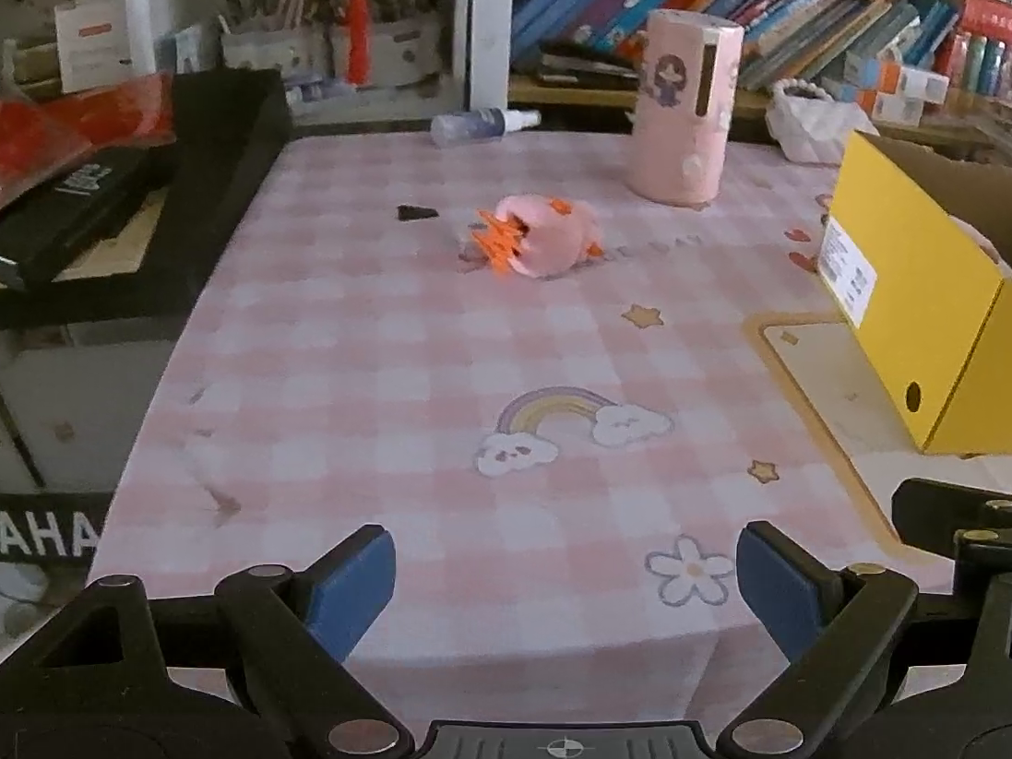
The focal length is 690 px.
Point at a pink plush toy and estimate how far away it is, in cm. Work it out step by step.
Pixel: (544, 236)
Edge pixels: (470, 228), (600, 245)
Apparent span = √((600 - 470)² + (245 - 228)²) = 131 px
Actual span ≈ 8.9 cm
Depth = focal length · actual span / apparent span = 690 · 8.9 / 131 = 46.9 cm
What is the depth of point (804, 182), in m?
0.674
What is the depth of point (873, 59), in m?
0.754
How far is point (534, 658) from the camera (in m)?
0.249
